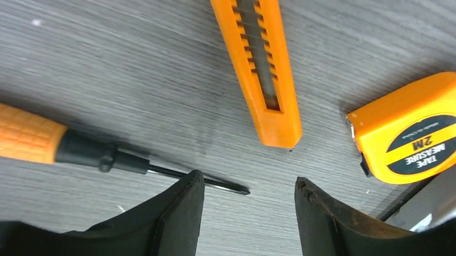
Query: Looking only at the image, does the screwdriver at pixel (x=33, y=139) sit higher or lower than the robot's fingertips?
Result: higher
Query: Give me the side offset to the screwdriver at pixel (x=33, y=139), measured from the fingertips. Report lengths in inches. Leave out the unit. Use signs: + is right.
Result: -3.7
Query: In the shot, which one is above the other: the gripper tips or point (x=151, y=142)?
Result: point (x=151, y=142)
